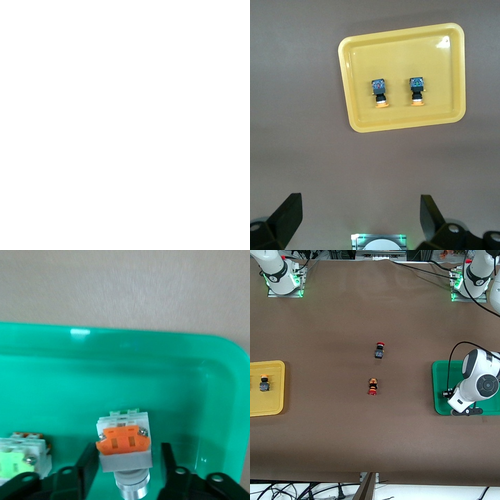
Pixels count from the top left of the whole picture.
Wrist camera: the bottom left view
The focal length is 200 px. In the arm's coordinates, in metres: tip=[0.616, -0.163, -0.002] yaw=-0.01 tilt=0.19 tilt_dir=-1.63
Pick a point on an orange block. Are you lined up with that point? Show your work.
Orange block: at (123, 441)
Going straight down, the gripper lands at: (129, 453)
Offset right in the image: about -0.002 m
Offset up in the image: about 0.023 m
Image right, in the arm's axes = (cos(yaw), sin(yaw)) = (cos(-0.01), sin(-0.01)) = (1.000, -0.010)
Image up, in the arm's axes = (-sin(yaw), cos(yaw)) = (0.010, 1.000)
Move = offset right * image right + offset up * image up = -0.002 * (1.000, -0.010) + 0.023 * (0.010, 1.000) = (-0.002, 0.023) m
Goal = tip + move = (0.616, -0.163) + (-0.002, 0.023) = (0.614, -0.140) m
Length of the move = sqrt((-0.002)^2 + 0.023^2) = 0.023 m
Lined up (within 0.02 m)? 0.023 >= 0.02, so no
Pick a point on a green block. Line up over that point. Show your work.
Green block: at (11, 464)
Going straight down, the gripper lands at: (129, 453)
Offset right in the image: about -0.083 m
Offset up in the image: about 0.006 m (measured parallel to the ground, though from here the point appears below the landing spot)
Image right, in the arm's axes = (cos(yaw), sin(yaw)) = (cos(-0.01), sin(-0.01)) = (1.000, -0.010)
Image up, in the arm's axes = (-sin(yaw), cos(yaw)) = (0.010, 1.000)
Move = offset right * image right + offset up * image up = -0.083 * (1.000, -0.010) + 0.006 * (0.010, 1.000) = (-0.083, 0.007) m
Goal = tip + move = (0.616, -0.163) + (-0.083, 0.007) = (0.533, -0.156) m
Length of the move = sqrt((-0.083)^2 + 0.007^2) = 0.083 m
Lined up already (within 0.02 m)? 0.083 >= 0.02, so no
